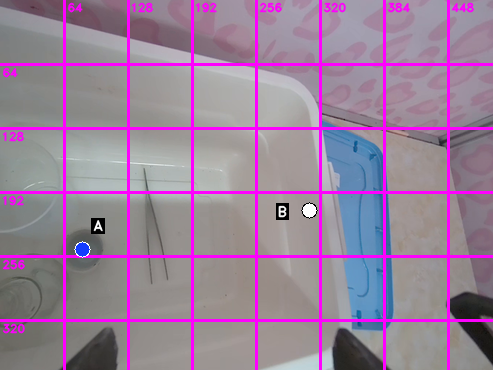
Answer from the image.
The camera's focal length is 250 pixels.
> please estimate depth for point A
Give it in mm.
roughly 265 millimetres
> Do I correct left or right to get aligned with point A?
left
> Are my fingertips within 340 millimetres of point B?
yes
